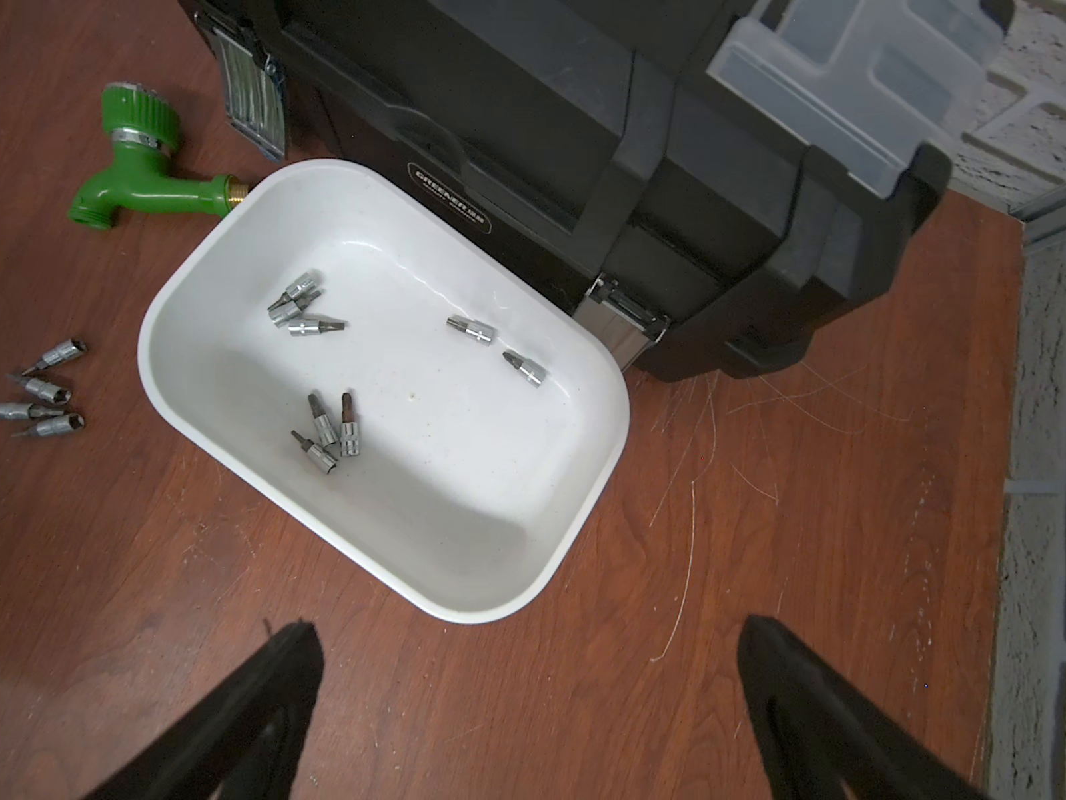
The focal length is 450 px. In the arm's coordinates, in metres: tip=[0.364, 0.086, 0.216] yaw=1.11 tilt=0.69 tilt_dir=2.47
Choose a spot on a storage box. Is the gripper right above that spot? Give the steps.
Storage box: at (469, 499)
Where the gripper would land: (484, 546)
Error right in the image: about -0.010 m
Error up in the image: about 0.027 m
Image right, in the arm's axes = (cos(yaw), sin(yaw)) = (cos(1.11), sin(1.11)) = (0.445, 0.896)
Image up, in the arm's axes = (-sin(yaw), cos(yaw)) = (-0.896, 0.445)
Move = error right * image right + error up * image up = -0.010 * (0.445, 0.896) + 0.027 * (-0.896, 0.445) = (-0.029, 0.003) m
Target = tip + move = (0.364, 0.086) + (-0.029, 0.003) = (0.335, 0.089) m
Length of the move = sqrt((-0.029)^2 + 0.003^2) = 0.029 m
Lined up (within 0.02 m)? 0.029 >= 0.02, so no
